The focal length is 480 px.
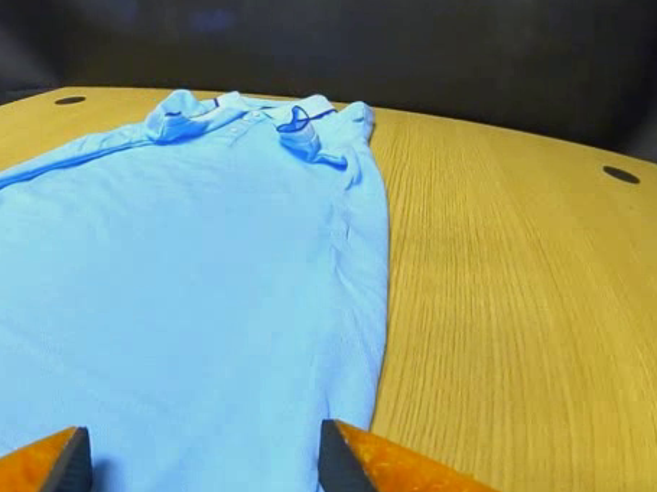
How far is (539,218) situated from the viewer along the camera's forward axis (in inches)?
14.49

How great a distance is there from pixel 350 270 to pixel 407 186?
0.163 m

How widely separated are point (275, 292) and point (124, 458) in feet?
0.426

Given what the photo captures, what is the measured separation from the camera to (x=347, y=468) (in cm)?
12.6

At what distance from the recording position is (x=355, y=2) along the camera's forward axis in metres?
0.636

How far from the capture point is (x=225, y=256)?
0.277m

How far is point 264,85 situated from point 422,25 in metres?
0.293

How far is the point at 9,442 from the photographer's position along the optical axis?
12.8 cm

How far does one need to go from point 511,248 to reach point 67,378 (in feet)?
0.951

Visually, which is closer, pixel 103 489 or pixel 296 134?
pixel 103 489

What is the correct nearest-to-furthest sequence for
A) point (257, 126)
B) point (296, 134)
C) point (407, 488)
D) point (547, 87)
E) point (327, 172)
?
point (407, 488) < point (327, 172) < point (296, 134) < point (257, 126) < point (547, 87)

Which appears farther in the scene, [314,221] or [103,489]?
[314,221]

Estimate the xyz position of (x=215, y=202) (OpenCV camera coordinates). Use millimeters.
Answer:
(-85, -37, 342)

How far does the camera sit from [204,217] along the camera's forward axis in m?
0.320

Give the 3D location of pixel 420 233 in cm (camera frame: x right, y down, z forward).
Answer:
(6.6, -1.0, 32.2)

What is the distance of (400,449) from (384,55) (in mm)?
690

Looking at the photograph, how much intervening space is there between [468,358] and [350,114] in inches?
16.88

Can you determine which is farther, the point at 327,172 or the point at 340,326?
the point at 327,172

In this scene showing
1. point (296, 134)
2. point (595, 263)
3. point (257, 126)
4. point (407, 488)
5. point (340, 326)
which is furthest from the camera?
point (257, 126)

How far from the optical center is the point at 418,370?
20.0 cm

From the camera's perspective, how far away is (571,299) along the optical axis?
0.856ft

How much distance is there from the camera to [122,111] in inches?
23.36

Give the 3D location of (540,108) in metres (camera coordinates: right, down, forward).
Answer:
(0.366, -0.245, 0.680)
